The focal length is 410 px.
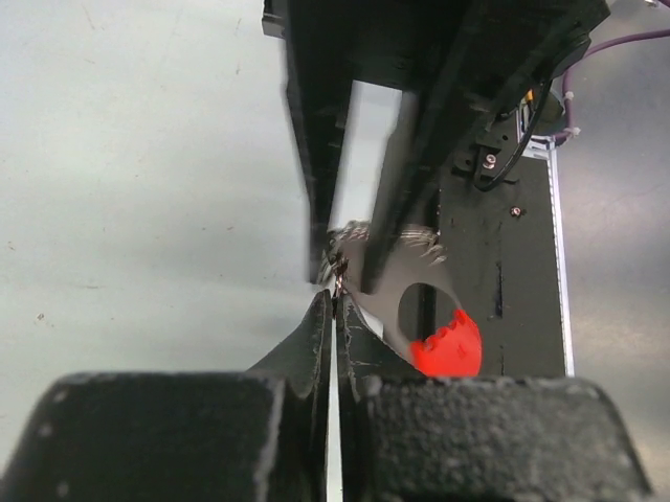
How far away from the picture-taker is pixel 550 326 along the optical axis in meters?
0.355

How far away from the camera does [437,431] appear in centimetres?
3.2

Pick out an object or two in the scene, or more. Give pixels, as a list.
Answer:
- keyring (389, 274)

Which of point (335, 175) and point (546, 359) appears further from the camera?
point (546, 359)

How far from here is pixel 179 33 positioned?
0.390m

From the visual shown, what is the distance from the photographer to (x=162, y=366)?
288mm

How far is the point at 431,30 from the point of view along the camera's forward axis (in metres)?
0.092

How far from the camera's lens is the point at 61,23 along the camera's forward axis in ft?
1.206

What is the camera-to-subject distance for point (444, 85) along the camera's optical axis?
3.85 inches

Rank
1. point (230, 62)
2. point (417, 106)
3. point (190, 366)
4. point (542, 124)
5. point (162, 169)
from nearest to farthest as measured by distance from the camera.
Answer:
point (417, 106)
point (190, 366)
point (162, 169)
point (230, 62)
point (542, 124)

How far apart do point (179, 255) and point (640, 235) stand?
44.2 cm

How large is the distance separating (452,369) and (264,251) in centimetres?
18.3

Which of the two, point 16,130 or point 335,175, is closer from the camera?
point 335,175

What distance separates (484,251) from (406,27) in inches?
12.03

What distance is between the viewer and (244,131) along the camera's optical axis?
1.203 feet

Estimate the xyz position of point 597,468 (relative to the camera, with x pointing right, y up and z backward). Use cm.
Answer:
(1.9, -1.6, -3.0)

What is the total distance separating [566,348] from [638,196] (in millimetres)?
204

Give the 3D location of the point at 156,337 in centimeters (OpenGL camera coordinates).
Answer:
(-13.1, -6.0, -29.3)
